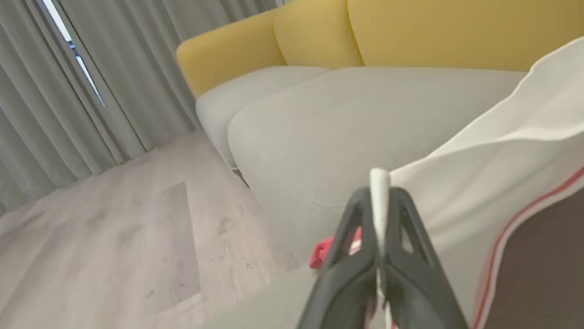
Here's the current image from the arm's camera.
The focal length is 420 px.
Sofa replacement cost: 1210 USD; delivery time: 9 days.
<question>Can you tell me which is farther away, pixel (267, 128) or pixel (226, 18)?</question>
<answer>That's pixel (226, 18).</answer>
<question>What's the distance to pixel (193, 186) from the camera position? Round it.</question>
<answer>Pixel (193, 186) sits about 2.2 metres away.</answer>
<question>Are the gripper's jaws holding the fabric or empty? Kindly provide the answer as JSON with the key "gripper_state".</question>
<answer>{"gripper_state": "holding the fabric"}</answer>
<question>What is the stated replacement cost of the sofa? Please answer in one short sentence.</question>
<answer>The stated replacement cost of the sofa is 1210 USD.</answer>
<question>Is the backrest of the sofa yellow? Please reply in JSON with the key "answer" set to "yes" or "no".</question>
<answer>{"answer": "yes"}</answer>
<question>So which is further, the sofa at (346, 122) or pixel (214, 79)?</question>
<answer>Pixel (214, 79) sits farther back.</answer>
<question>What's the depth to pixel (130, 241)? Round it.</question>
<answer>Roughly 1.8 metres from the viewpoint.</answer>
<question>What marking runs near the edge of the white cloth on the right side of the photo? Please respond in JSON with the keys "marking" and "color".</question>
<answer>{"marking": "stripe", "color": "red"}</answer>
